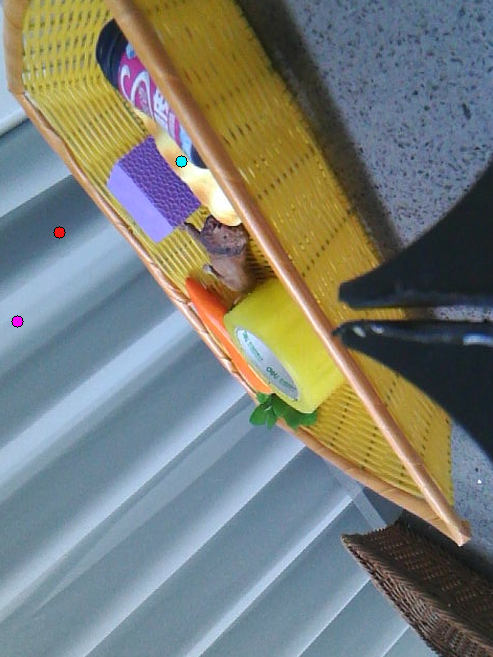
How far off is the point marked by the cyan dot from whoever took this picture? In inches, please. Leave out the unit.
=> 12.3
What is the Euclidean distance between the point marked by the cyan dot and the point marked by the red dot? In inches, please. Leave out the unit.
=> 14.1
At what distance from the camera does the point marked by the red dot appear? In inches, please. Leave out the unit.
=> 24.3
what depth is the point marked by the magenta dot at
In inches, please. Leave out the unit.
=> 24.3
